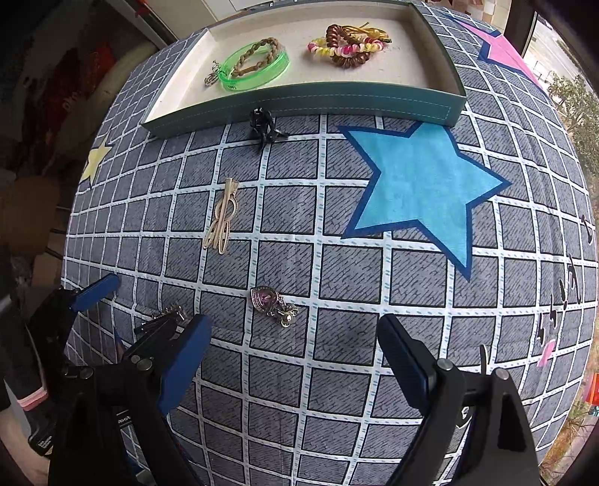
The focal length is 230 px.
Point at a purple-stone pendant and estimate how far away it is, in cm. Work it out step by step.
Location: (270, 302)
Opposite edges: (265, 314), (279, 294)
Size in the image = √((279 - 265)² + (314 - 294)²) = 24 px
Actual size ≈ 1.6 cm
Distance = focal length · actual size / size in the image = 230 · 1.6 / 24 = 15.3 cm
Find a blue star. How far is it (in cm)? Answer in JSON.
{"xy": [419, 190], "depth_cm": 13.0}
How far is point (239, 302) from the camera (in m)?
0.152
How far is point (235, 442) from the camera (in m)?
0.139
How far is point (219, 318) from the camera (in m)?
0.154
